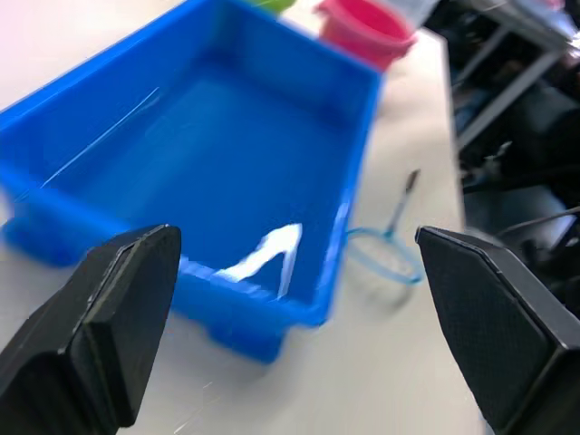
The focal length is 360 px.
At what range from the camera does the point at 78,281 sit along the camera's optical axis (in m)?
0.062

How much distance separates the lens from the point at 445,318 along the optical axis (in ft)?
0.266

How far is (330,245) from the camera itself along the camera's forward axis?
0.615 feet

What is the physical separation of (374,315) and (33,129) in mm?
229

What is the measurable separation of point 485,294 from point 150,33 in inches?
9.97

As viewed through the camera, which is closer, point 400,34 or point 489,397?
point 489,397

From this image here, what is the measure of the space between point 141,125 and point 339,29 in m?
0.240

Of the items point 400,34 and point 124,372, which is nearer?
point 124,372

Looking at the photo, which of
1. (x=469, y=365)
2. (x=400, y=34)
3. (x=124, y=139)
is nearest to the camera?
(x=469, y=365)

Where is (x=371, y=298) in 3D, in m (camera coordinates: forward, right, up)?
(0.258, 0.058, -0.055)

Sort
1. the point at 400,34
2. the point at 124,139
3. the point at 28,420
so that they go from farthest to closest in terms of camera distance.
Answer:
the point at 400,34, the point at 124,139, the point at 28,420

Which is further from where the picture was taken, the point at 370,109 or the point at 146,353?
the point at 370,109

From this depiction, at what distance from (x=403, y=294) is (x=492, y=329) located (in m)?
0.212

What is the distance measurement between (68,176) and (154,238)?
0.168 m

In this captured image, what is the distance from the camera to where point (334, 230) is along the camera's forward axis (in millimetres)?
194

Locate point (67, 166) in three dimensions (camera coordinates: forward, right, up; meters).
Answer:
(0.205, -0.130, 0.033)

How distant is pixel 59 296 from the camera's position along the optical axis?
0.059 meters

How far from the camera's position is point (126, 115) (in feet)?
0.811

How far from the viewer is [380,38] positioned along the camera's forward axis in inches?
14.69

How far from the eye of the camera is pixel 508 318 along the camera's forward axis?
0.205ft

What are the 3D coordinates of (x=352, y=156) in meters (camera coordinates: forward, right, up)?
(0.237, 0.042, 0.044)

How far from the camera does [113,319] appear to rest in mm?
56
